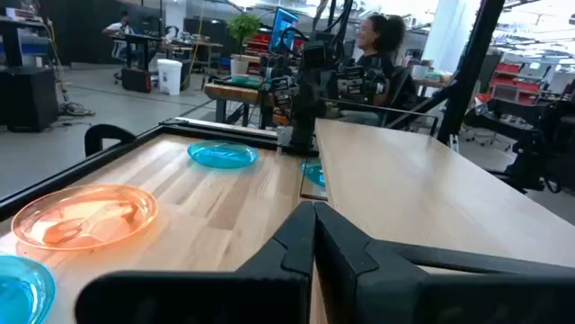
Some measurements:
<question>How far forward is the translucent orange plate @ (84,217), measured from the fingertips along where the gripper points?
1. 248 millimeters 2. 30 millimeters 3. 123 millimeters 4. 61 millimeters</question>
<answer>1.</answer>
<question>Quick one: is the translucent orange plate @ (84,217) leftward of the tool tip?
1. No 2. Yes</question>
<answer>2.</answer>
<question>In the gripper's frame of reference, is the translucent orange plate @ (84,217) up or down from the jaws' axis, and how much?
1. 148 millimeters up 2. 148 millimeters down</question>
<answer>2.</answer>
